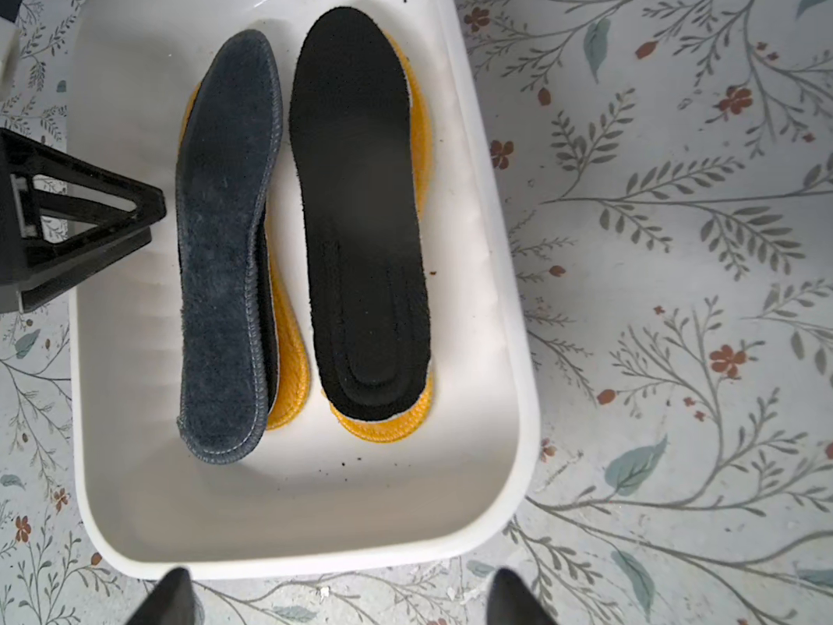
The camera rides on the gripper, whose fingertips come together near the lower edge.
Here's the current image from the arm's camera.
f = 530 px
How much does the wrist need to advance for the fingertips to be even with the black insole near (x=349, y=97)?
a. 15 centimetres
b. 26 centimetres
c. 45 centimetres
b
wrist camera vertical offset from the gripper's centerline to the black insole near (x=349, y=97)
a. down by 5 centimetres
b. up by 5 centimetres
b
